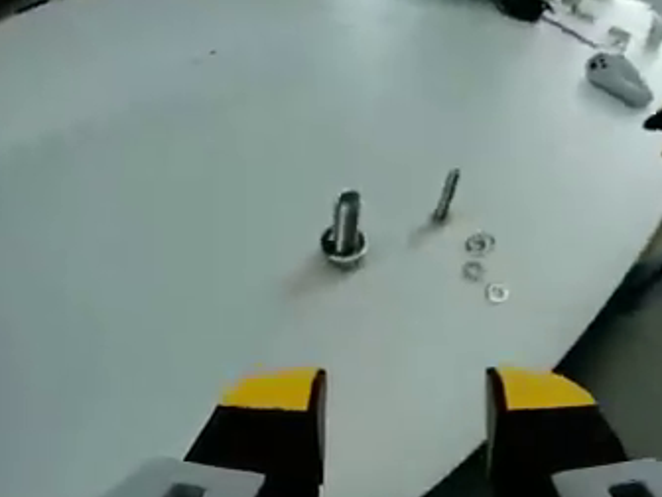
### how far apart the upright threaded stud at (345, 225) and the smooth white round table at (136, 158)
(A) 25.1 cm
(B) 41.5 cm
A

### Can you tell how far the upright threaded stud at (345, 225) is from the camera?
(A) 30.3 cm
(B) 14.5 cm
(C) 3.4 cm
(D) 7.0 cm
A

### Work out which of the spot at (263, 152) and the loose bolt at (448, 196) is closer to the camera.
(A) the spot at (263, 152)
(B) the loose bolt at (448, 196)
B

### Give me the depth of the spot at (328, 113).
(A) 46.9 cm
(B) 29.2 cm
A

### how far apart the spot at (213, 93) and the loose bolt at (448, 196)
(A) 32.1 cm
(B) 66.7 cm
A

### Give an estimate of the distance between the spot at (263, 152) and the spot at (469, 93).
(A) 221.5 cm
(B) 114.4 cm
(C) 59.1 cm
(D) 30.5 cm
D

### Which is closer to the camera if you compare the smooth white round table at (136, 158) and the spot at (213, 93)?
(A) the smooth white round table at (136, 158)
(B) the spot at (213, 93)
A

